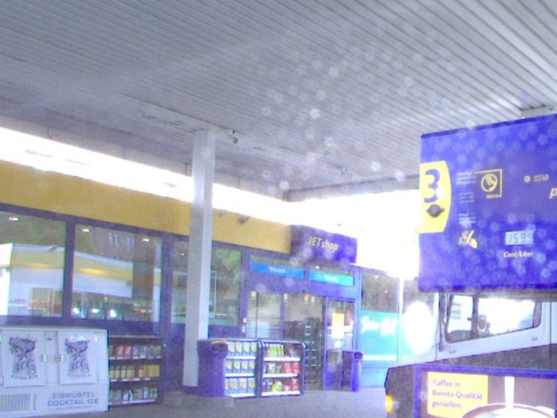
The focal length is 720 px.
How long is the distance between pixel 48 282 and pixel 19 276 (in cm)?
69

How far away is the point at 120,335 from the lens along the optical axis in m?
12.1

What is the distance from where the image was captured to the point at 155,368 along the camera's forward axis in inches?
489

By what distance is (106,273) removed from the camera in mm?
17879

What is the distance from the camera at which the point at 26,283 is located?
16.7 meters

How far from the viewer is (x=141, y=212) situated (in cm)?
1300

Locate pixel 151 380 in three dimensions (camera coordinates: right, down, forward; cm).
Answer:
(-216, 287, 1273)

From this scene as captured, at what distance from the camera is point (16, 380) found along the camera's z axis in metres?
10.2

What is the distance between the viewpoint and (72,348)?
1089 cm

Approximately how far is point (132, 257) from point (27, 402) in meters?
7.95

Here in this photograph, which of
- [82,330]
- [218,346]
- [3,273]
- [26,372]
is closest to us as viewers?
[26,372]

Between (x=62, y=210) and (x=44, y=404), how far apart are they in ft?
9.69

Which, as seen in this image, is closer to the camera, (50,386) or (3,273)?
(50,386)

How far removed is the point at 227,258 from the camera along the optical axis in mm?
16904

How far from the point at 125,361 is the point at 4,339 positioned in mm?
2586

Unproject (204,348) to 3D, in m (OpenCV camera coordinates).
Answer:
(-1.23, 2.27, 12.32)

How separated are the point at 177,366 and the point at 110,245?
3.56m

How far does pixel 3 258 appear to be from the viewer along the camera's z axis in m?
16.7

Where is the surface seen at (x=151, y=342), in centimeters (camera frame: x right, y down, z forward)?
(-216, 224, 1283)

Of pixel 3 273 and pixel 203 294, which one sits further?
pixel 3 273

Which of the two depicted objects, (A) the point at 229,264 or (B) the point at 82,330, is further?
(A) the point at 229,264

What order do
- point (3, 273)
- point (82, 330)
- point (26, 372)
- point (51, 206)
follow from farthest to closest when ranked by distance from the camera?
point (3, 273) > point (51, 206) > point (82, 330) > point (26, 372)

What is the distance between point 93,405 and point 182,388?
8.46 ft
